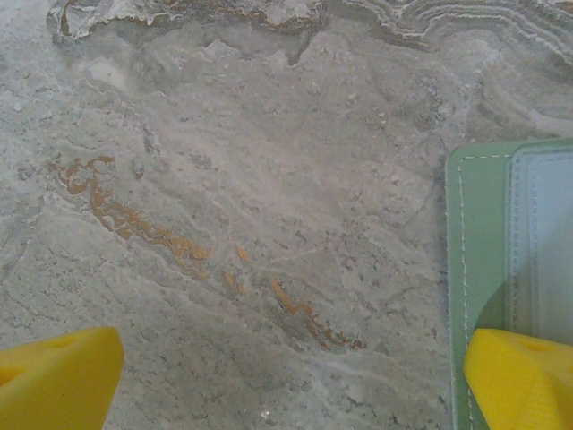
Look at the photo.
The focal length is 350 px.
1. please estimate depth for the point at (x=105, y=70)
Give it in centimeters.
Roughly 12.6 cm from the viewpoint.
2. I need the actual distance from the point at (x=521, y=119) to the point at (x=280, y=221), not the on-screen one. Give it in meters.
They're about 0.074 m apart.
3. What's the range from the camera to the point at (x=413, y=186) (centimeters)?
I'd say 10.1 cm.
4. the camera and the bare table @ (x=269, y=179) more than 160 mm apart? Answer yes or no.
no
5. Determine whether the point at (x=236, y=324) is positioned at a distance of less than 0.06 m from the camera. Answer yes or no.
no
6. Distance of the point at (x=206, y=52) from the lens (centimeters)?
Maybe 11.8 cm.
